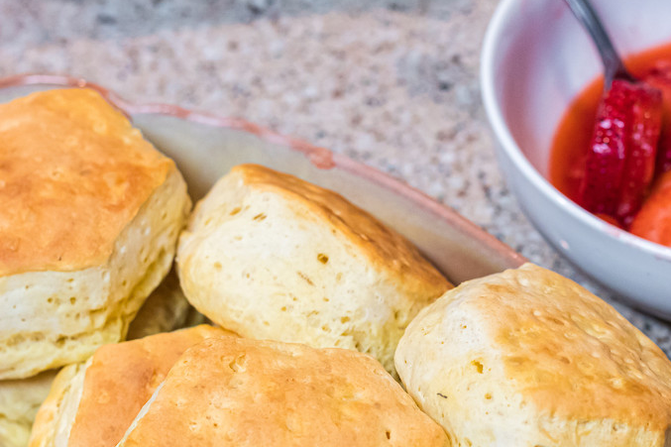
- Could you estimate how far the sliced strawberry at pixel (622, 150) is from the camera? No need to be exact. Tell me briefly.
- The sliced strawberry at pixel (622, 150) sits 36 cm from the camera.
